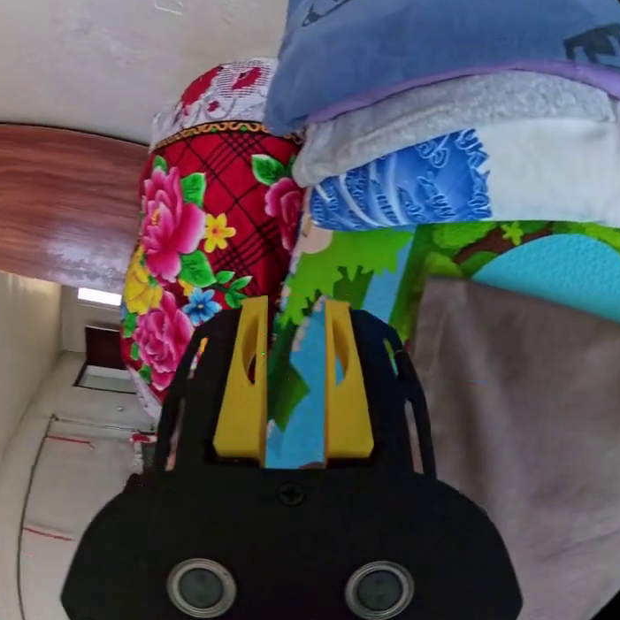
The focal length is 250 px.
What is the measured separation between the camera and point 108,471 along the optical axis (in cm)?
200.2

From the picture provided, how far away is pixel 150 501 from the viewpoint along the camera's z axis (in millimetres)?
39

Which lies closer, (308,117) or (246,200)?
(308,117)

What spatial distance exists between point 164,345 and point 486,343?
56.0cm

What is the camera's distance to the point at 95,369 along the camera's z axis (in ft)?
10.734

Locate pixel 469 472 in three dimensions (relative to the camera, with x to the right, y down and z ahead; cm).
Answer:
(13.3, 13.4, 15.7)

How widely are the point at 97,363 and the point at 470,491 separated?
4950 millimetres

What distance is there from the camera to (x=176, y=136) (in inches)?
14.72

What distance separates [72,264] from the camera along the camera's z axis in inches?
29.57

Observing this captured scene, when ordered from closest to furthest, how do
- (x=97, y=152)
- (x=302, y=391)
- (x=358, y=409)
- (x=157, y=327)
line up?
(x=358, y=409)
(x=302, y=391)
(x=157, y=327)
(x=97, y=152)

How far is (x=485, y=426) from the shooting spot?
159mm

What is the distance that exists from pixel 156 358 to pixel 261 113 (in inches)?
21.52

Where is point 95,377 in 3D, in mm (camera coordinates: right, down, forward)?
(-3726, 1217, 3246)

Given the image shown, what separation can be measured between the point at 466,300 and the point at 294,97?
0.745ft

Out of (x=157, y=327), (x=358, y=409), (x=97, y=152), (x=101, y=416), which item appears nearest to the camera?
(x=358, y=409)

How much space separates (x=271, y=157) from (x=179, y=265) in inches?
10.64

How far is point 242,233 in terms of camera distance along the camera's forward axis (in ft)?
1.258

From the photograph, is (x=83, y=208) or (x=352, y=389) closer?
(x=352, y=389)

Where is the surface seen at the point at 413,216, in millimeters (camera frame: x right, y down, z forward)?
(92, -81, 200)

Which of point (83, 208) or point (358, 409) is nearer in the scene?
point (358, 409)

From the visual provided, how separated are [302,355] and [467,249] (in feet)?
0.851

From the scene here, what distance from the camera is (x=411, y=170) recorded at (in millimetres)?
167

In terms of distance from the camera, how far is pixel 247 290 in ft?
1.311
